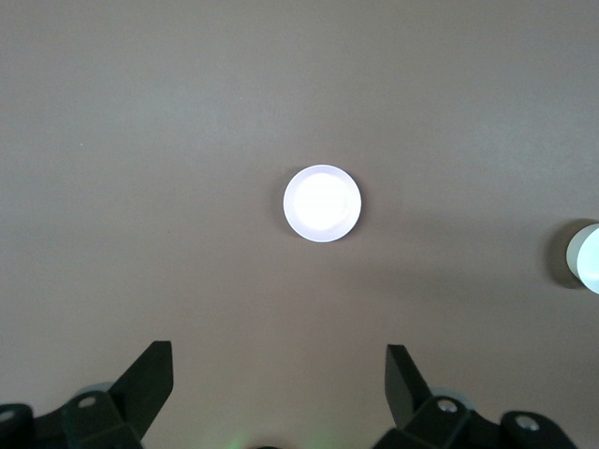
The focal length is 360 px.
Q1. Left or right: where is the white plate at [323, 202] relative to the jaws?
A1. right

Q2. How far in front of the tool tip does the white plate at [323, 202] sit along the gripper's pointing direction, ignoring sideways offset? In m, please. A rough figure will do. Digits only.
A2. 0.44

